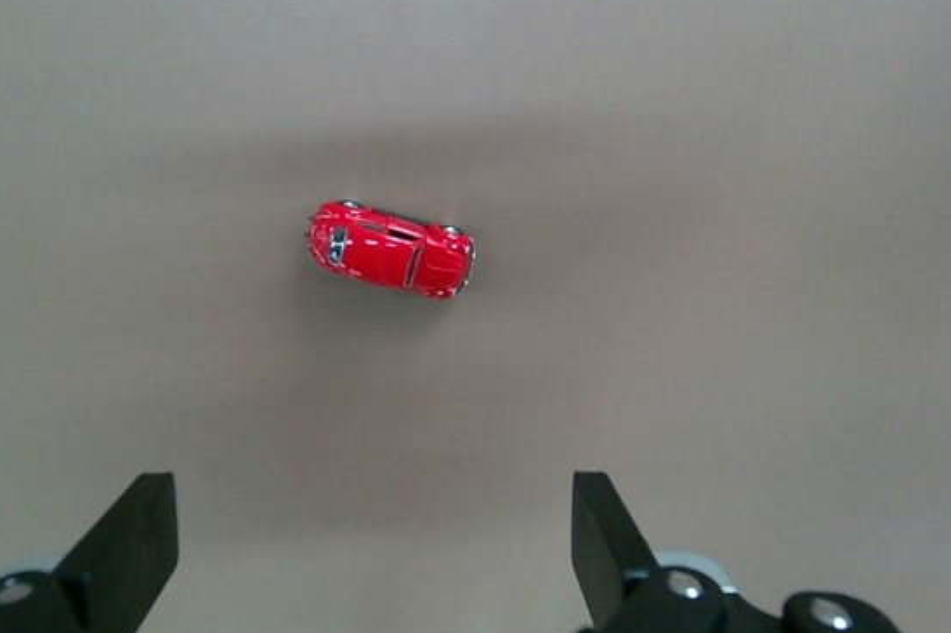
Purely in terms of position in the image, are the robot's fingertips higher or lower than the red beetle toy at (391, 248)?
In the image, the robot's fingertips appear lower than the red beetle toy at (391, 248).
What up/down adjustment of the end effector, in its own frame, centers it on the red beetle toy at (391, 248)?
The up/down move of the end effector in its own frame that lines it up with the red beetle toy at (391, 248) is 3.1 cm up.
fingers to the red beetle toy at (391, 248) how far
The straight-line distance between the gripper tips and the red beetle toy at (391, 248) is 24.8 cm.
